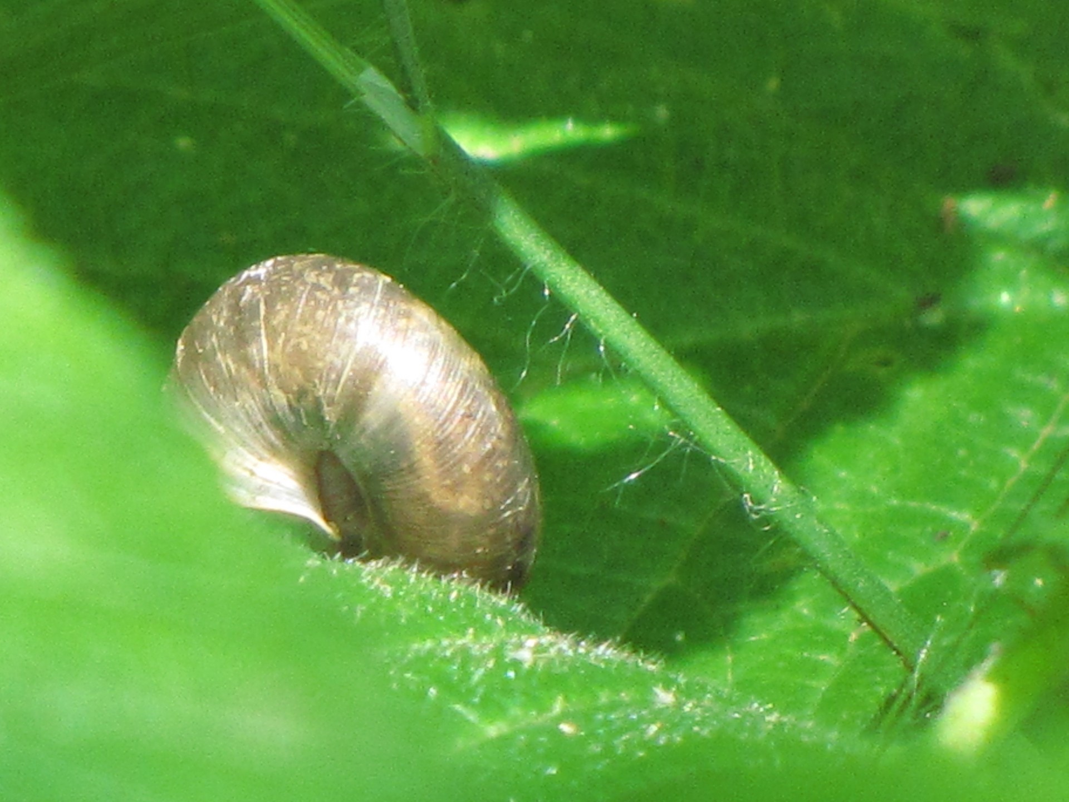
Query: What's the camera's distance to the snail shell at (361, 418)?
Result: The distance between the lens and the snail shell at (361, 418) is 0.064 m.
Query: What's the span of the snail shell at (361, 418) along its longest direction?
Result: Lengthwise, the snail shell at (361, 418) comes in at around 0.013 m.
